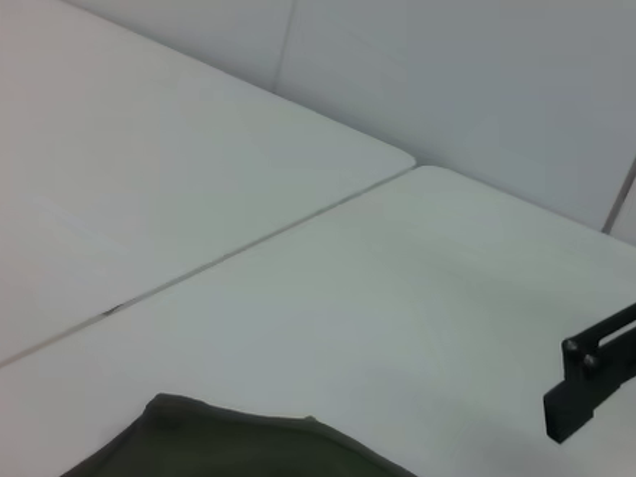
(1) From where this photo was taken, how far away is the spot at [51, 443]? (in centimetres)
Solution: Around 39.3 centimetres.
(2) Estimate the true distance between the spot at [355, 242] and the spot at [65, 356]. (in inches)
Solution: Around 10.9 inches.
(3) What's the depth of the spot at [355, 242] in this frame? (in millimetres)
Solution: Around 671 millimetres.
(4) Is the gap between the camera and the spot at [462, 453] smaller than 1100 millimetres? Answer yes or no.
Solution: Yes.
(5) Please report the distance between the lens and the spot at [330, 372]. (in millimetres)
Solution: Around 502 millimetres.
